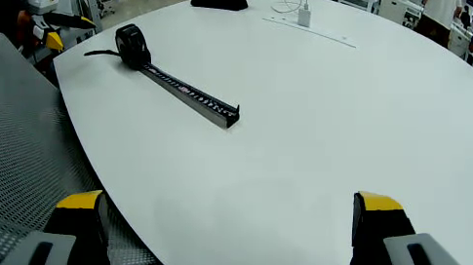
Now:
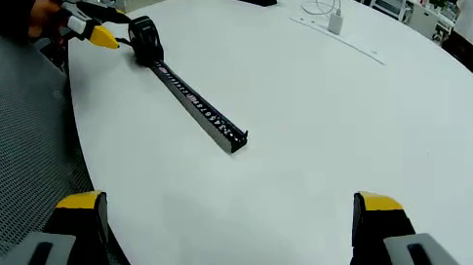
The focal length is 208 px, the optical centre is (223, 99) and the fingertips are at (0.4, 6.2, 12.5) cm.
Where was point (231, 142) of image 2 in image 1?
[225, 118]
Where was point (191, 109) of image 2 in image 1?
[184, 98]
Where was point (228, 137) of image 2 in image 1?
[222, 114]
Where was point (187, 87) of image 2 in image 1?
[178, 81]
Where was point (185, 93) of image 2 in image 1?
[177, 86]
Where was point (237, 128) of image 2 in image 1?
[229, 105]
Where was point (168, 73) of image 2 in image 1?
[157, 72]
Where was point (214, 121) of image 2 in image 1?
[207, 104]
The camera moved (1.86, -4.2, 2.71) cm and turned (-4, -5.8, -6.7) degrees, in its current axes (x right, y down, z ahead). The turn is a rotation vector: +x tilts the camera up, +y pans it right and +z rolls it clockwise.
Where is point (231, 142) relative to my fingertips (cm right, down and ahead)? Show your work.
In image 1: (225, 118)
Lens distortion: small
With the camera's turn undone = (225, 118) rotated by (4, 5.8, 6.7) degrees = (245, 105)
Shift in y = 105 − 142 = -37 px
Pixels from centre = 105 − 99 = 6 px
Depth = (focal length × move down − pixels from centre × move ahead) ÷ shift = (208 × (-4.2) − 6 × 2.71) ÷ (-37) = (-873.6 − 16.26) ÷ (-37) = -889.86 ÷ (-37) = 24.1 cm
Right of the camera = (x − centre x) × depth ÷ focal length = (231 − 223) × 24.1 ÷ 208 = 0.9 cm
Down from the camera = (y − centre y) × depth ÷ focal length = (142 − 99) × 24.1 ÷ 208 = 5.0 cm
From the fingertips = (right, down, depth) − fingertips = (0.9, 5.0, 24.1) − (0.4, 6.2, 12.5) = (0.5, -1.2, 11.6) cm
Between the fingers? no
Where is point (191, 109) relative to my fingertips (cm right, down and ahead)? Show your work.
In image 1: (184, 98)
Lens distortion: small
With the camera's turn undone = (184, 98) rotated by (4, 5.8, 6.7) degrees = (207, 80)
Shift in y = 80 − 109 = -29 px
Pixels from centre = 80 − 99 = -19 px
Depth = (focal length × move down − pixels from centre × move ahead) ÷ shift = (208 × (-4.2) − (-19) × 2.71) ÷ (-29) = (-873.6 − (-51.49)) ÷ (-29) = -822.11 ÷ (-29) = 28.3 cm
Right of the camera = (x − centre x) × depth ÷ focal length = (191 − 223) × 28.3 ÷ 208 = -4.4 cm
Down from the camera = (y − centre y) × depth ÷ focal length = (109 − 99) × 28.3 ÷ 208 = 1.4 cm
From the fingertips = (right, down, depth) − fingertips = (-4.4, 1.4, 28.3) − (0.4, 6.2, 12.5) = (-4.8, -4.8, 15.8) cm
Between the fingers? no
